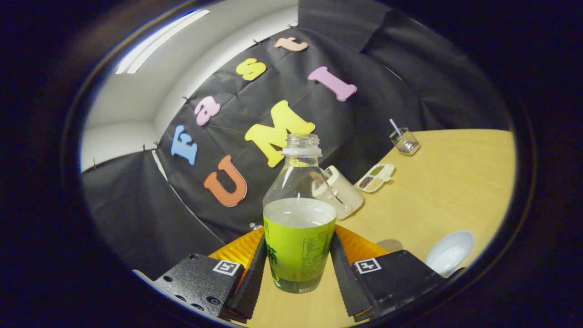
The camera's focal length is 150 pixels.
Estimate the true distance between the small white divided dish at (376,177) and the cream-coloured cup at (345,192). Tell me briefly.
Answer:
Around 17.9 cm, point to point.
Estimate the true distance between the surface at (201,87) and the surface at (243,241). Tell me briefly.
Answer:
Around 133.6 cm, point to point.
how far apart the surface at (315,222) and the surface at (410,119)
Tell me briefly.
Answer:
95.2 cm or so.
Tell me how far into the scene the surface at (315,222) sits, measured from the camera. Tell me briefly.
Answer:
Looks like 9.3 cm.
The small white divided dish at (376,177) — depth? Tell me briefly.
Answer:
Roughly 53.5 cm.
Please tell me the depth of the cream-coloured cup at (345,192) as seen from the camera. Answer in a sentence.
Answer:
The cream-coloured cup at (345,192) sits about 47.6 cm away.
